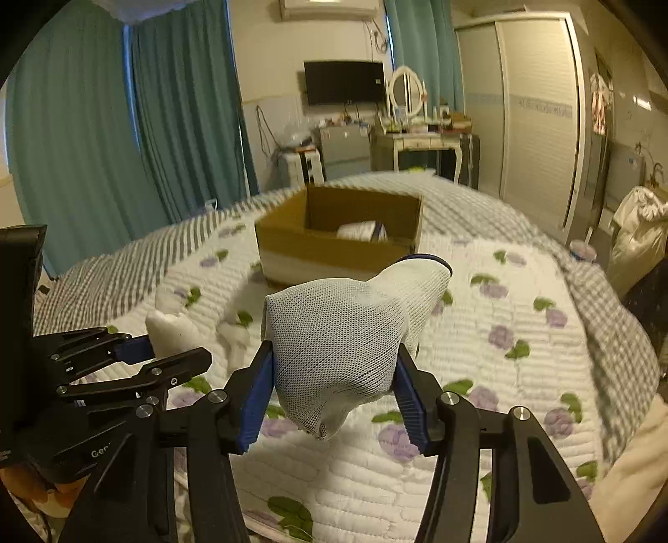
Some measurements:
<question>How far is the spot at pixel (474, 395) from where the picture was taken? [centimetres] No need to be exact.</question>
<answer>22 centimetres</answer>
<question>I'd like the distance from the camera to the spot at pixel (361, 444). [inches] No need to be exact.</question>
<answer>7 inches</answer>
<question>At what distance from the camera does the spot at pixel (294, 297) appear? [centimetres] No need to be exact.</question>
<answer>11 centimetres</answer>
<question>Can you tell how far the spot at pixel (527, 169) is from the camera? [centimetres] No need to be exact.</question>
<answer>169 centimetres</answer>
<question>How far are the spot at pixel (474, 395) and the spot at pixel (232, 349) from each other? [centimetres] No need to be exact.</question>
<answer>29 centimetres</answer>
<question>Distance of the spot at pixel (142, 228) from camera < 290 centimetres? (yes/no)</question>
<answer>yes</answer>
